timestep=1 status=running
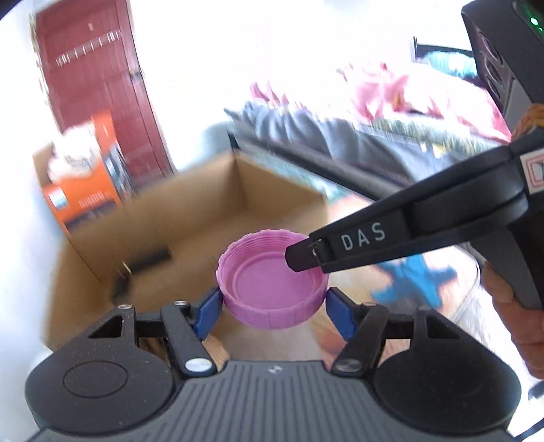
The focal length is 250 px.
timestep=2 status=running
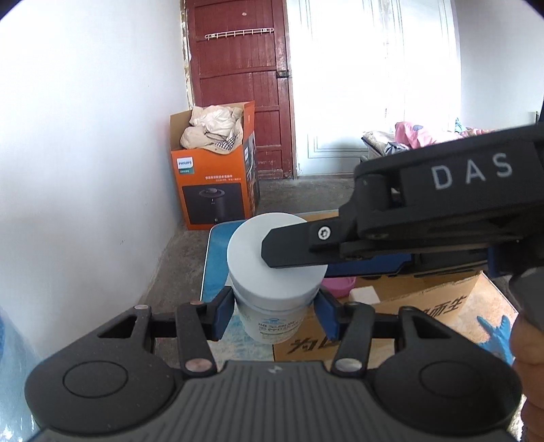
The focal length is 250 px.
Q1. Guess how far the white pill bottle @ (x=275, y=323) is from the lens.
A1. Maybe 12.8 centimetres.

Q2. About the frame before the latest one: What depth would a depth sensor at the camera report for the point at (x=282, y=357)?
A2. Roughly 22.8 centimetres.

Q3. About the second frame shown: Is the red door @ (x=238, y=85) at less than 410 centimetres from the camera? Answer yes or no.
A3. yes

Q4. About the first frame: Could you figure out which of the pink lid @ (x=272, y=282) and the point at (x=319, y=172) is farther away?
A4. The point at (x=319, y=172) is the farther one.

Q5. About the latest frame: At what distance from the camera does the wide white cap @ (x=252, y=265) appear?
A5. Estimated at 11.6 centimetres.

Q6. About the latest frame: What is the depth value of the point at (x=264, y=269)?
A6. About 11.4 centimetres.

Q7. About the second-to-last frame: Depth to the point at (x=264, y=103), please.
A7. Estimated at 98.3 centimetres.

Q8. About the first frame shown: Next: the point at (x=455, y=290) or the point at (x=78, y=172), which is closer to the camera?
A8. The point at (x=455, y=290) is nearer.

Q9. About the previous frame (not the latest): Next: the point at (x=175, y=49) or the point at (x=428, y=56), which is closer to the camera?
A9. The point at (x=428, y=56).

